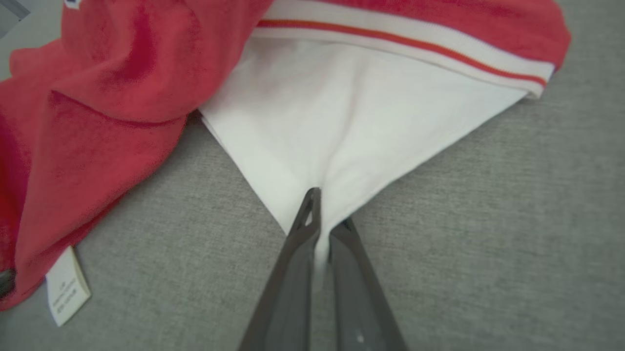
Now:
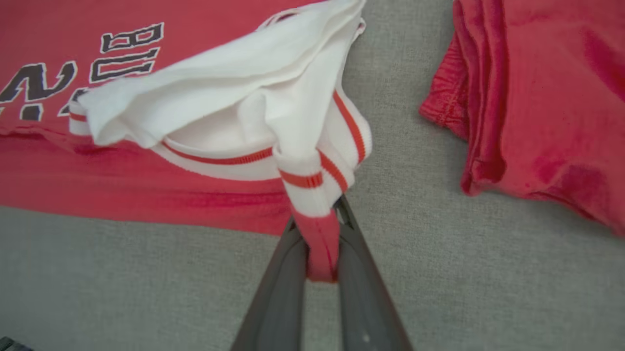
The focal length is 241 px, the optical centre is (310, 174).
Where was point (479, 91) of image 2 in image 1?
out of view
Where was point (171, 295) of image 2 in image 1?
out of view
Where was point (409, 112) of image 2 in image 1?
out of view
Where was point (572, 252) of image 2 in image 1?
out of view
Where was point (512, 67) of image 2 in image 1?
out of view
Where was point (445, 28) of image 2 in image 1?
out of view
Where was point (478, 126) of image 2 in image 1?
out of view
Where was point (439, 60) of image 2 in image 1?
out of view
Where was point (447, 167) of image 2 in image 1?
out of view
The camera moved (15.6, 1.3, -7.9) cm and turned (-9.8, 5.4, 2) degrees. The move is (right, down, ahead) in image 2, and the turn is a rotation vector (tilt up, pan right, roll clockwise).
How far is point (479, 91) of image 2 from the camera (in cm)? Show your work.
Same point in image 1: out of view, so can't triangulate
Depth ≈ 12.0 cm
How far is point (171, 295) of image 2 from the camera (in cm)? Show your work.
Same point in image 1: out of view, so can't triangulate
Depth ≈ 16.0 cm
